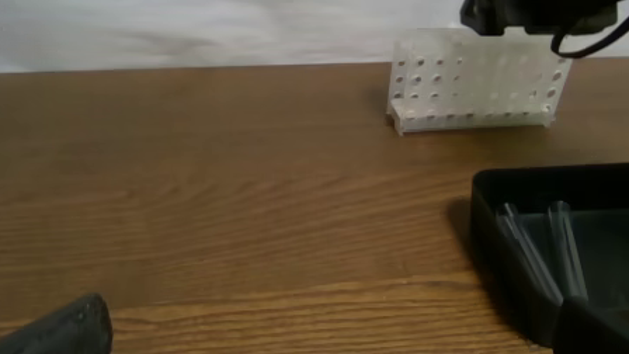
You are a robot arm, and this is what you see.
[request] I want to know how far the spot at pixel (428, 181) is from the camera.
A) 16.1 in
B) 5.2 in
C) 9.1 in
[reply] A)
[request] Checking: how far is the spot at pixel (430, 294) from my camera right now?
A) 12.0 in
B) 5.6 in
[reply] A)
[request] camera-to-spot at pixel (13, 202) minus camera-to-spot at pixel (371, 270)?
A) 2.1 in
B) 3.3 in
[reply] A)
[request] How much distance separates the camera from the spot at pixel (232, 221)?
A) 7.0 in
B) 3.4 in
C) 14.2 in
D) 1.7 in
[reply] C)
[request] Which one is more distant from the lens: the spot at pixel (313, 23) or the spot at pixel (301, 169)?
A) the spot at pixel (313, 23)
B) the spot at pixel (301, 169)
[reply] A)
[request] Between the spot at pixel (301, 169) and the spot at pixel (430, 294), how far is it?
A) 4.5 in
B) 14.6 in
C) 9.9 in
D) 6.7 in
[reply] D)
